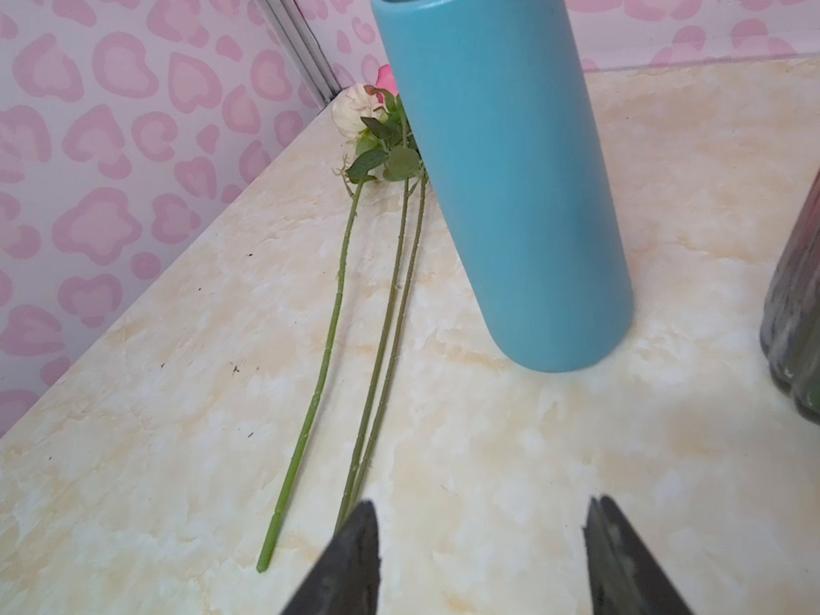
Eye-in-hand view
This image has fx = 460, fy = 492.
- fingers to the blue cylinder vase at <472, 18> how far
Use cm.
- Close to 14.4 cm.
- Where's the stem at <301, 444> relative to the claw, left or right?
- Left.
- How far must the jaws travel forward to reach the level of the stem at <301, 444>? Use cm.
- 17.6 cm from the fingertips.
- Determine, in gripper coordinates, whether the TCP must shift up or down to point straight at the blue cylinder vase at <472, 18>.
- Move the gripper up.
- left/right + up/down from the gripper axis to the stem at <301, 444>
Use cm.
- Shift 12.1 cm to the left and 16.6 cm down.
